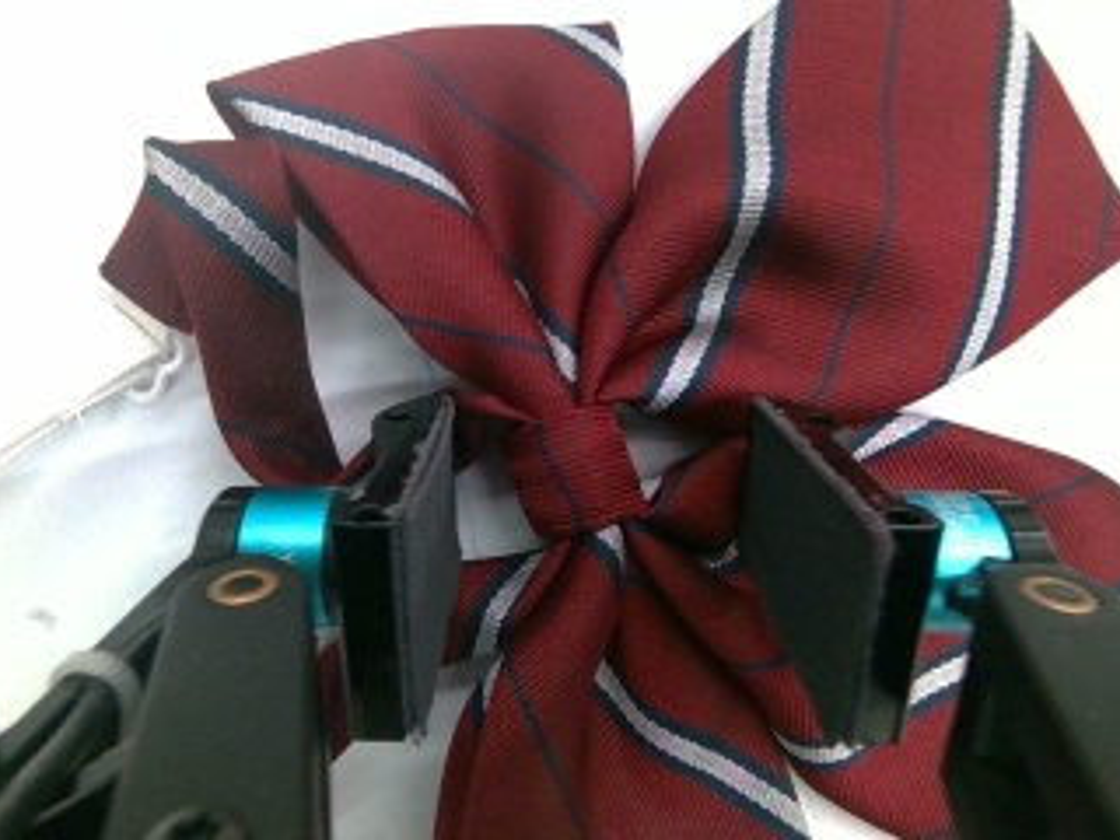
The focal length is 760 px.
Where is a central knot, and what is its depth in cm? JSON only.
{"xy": [572, 467], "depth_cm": 9.7}
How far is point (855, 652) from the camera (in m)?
0.07
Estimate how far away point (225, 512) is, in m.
0.08
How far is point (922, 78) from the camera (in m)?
0.11
